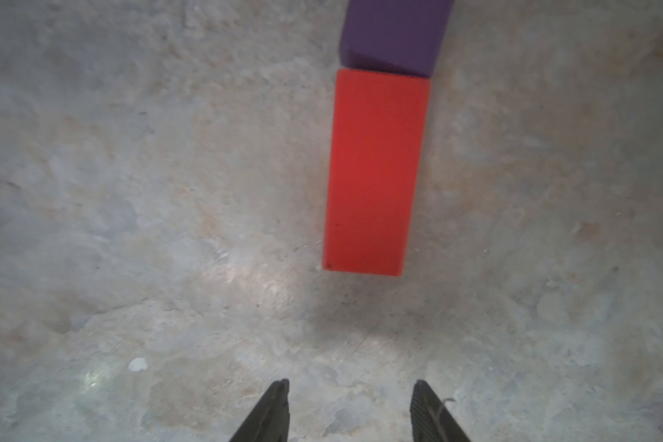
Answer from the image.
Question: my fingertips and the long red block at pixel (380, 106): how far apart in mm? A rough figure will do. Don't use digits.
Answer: Ninety-two millimetres

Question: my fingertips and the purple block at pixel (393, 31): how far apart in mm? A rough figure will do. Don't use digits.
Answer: One hundred twelve millimetres

